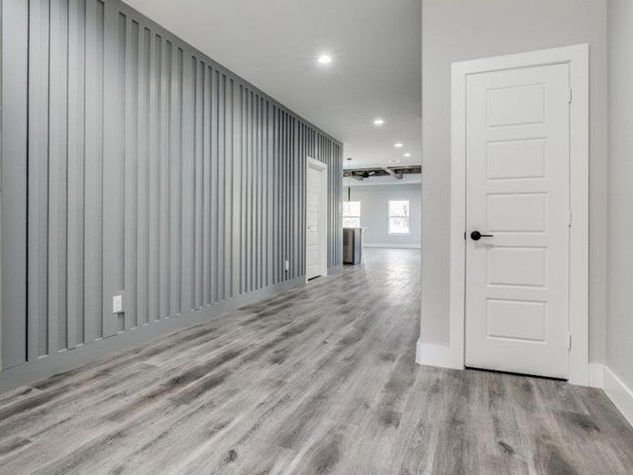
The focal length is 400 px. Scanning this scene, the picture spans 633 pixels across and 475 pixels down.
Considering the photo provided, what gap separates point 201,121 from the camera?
3852 mm

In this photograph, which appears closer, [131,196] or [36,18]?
[36,18]

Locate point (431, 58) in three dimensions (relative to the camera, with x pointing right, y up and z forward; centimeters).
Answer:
(80, 125, 278)

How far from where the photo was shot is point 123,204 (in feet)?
9.68

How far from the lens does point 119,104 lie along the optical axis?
114 inches

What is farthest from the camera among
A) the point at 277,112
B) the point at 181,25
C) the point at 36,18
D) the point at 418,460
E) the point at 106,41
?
the point at 277,112

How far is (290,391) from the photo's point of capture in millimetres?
2322

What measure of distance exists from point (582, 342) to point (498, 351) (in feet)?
1.54

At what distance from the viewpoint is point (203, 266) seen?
3.91 meters

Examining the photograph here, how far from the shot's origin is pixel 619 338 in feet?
7.48

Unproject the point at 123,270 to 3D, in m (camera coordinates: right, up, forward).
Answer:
(-1.49, -0.25, 2.96)

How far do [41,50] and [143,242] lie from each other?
1.49m

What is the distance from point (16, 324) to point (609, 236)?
3.52 meters

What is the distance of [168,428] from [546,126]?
2.78m

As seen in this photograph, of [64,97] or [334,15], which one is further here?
[334,15]

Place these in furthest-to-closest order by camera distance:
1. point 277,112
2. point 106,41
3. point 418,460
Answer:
point 277,112
point 106,41
point 418,460

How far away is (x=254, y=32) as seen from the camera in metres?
3.51

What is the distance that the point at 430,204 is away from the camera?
2825mm

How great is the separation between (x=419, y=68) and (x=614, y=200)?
277cm

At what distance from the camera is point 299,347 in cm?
317

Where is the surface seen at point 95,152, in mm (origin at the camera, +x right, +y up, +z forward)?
(-1578, 610, 2723)

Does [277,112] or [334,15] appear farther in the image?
[277,112]

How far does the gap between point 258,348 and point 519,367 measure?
182cm
